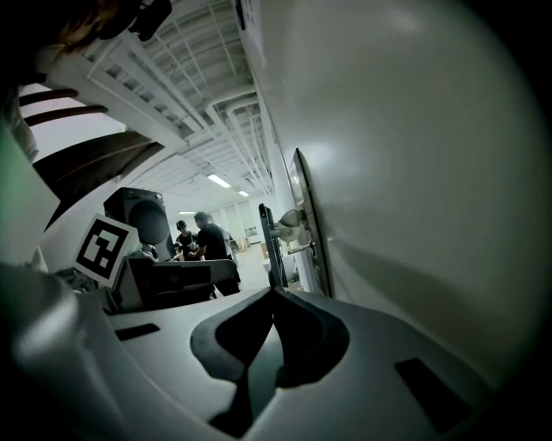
How far back from the lens is the spot at pixel (170, 121)? Give it in cm. ~112.5 centimeters
What's the camera depth reading for the spot at pixel (198, 285)? Give it in cm. ~12.5 centimeters
Going by depth from the camera, is the spot at pixel (243, 143) the nearer one relative to the spot at pixel (275, 227)? no
In the actual world, the spot at pixel (243, 143) is how far from the spot at pixel (275, 227)? Give it in cm. ~171.7 centimeters
What's the depth of the spot at pixel (228, 212) in this frame? Give it in cm. ~521.0 centimeters
is the spot at pixel (221, 270) closer than 10 centimeters to the camera no
What is the distance between the camera and the spot at pixel (177, 281)? Give it in cm. ~11.0 centimeters
